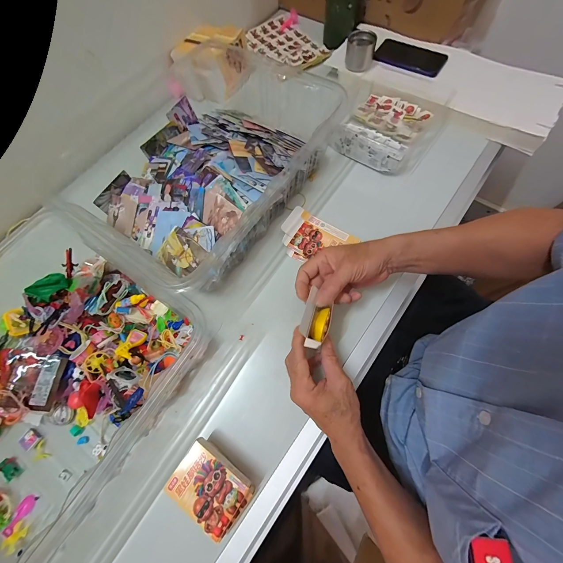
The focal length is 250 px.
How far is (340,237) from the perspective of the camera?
47.4 centimetres

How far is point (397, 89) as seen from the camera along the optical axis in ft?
1.884

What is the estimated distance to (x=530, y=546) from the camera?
6.16 inches

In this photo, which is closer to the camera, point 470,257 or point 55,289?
point 470,257

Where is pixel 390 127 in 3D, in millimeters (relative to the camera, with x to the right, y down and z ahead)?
(240, -338, 551)

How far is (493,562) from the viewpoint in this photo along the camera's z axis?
0.554 ft

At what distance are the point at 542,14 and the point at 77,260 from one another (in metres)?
1.441

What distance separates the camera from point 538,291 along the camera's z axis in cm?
23.6

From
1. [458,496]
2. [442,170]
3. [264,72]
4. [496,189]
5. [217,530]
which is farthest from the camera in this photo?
[496,189]

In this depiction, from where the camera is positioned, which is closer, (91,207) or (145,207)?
(145,207)

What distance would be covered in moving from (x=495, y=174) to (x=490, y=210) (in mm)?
206

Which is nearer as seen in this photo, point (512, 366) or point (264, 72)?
point (512, 366)

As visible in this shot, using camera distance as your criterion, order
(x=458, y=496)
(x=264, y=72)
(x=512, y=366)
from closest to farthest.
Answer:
(x=458, y=496) → (x=512, y=366) → (x=264, y=72)

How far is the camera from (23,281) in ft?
1.316

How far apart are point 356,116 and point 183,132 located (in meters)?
0.394

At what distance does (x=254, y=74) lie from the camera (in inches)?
19.89

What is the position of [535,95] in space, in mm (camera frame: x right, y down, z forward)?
(549, -402, 543)

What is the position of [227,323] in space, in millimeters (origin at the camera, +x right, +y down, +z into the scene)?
(-92, 71, 425)

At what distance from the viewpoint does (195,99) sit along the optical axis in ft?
2.112

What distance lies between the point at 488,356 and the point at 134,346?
1.545 ft

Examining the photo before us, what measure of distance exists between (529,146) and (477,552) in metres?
0.695

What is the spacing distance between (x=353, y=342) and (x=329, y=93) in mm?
433

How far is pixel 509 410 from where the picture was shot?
7.62 inches
